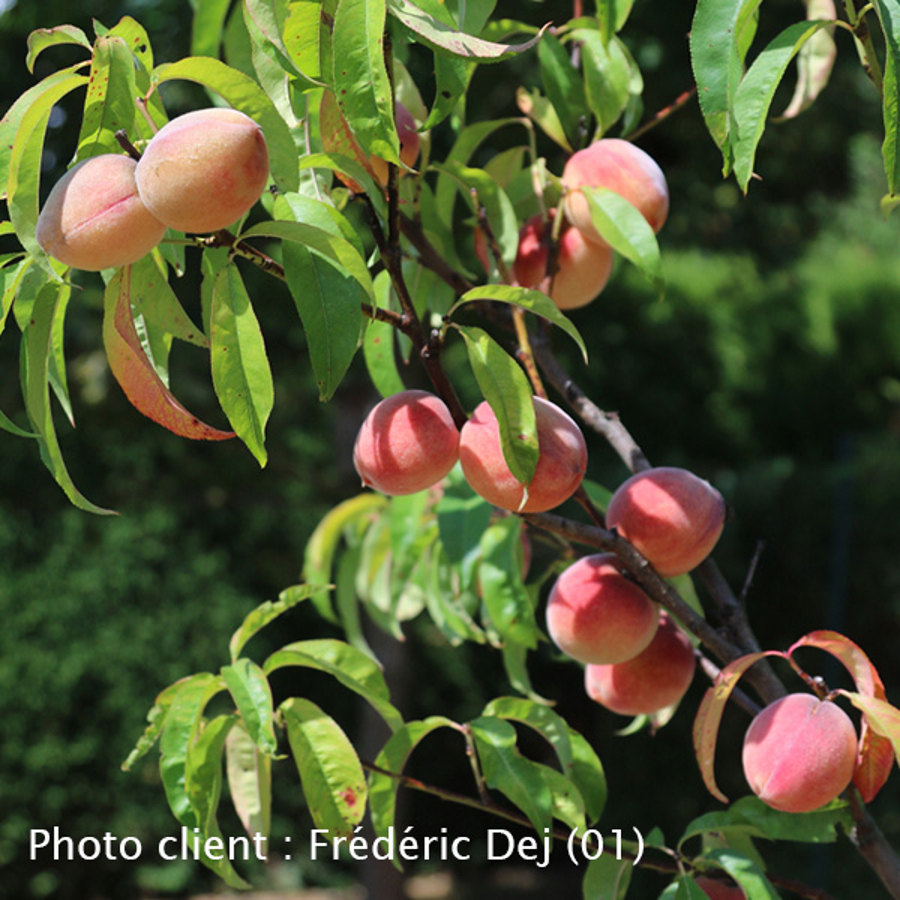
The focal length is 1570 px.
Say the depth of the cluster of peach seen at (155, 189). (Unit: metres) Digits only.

0.71

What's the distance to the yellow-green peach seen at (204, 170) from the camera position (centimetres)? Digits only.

71

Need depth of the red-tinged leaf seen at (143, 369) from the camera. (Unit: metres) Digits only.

0.77

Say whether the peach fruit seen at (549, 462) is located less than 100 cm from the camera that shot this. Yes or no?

Yes

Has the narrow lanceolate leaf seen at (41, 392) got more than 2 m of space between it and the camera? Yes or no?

No

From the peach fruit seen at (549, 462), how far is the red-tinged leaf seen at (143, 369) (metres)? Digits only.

0.21

